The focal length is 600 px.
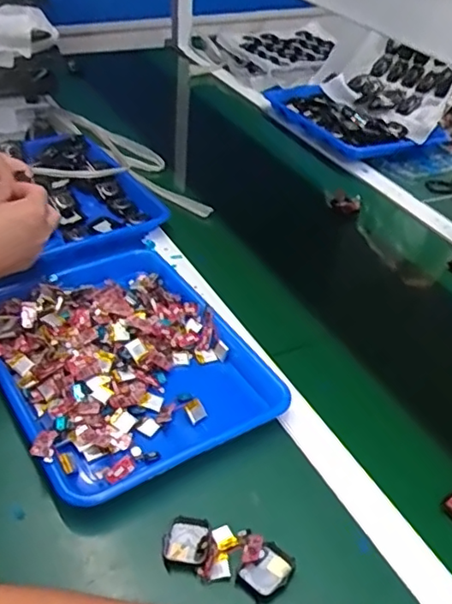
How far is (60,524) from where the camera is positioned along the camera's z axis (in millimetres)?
506

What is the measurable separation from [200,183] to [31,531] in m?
1.25

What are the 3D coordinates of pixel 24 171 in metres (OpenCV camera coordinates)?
(-0.235, -0.151, 0.715)

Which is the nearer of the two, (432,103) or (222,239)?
(222,239)

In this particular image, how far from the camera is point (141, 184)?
0.97m

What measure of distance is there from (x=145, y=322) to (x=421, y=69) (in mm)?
789

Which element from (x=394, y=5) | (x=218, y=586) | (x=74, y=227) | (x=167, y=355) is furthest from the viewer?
(x=74, y=227)

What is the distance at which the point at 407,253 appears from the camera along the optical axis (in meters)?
1.27

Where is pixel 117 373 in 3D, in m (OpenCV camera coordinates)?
(-0.113, 0.075, 0.619)

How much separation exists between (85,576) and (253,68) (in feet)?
3.76

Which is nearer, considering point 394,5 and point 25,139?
point 394,5

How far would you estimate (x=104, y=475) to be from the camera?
0.53 meters

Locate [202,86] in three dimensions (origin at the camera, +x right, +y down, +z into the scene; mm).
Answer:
(-55, -504, 1449)

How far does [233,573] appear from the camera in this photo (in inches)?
18.52

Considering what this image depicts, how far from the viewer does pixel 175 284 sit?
75.1 centimetres

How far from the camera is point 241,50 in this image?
1429 mm

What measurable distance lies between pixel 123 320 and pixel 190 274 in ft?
0.56

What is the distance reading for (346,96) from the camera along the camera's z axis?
4.052ft

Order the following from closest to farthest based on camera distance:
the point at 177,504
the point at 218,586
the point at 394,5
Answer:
the point at 394,5, the point at 218,586, the point at 177,504

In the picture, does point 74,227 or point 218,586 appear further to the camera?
point 74,227

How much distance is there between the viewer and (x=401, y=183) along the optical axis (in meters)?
1.04

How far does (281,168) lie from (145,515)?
3.808ft

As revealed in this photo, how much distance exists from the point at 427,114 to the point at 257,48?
52.9 centimetres
